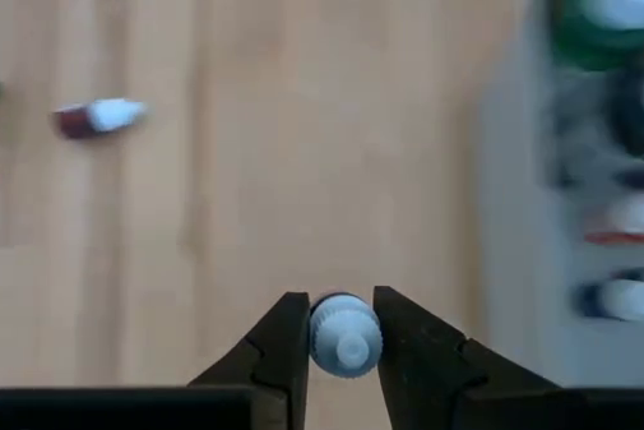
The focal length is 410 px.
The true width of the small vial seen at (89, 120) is 0.7 in.
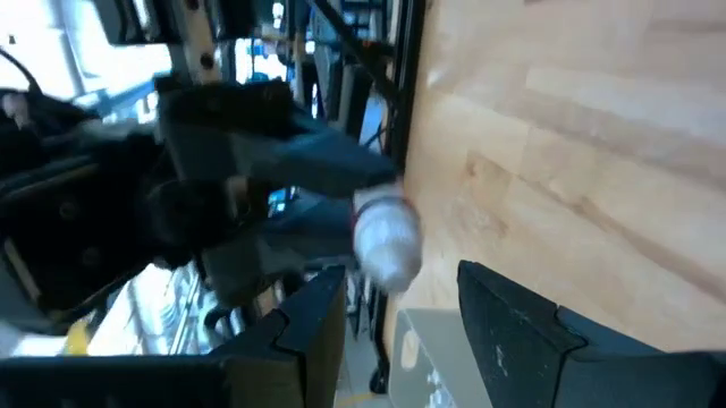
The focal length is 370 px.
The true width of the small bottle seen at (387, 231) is 0.7 in.
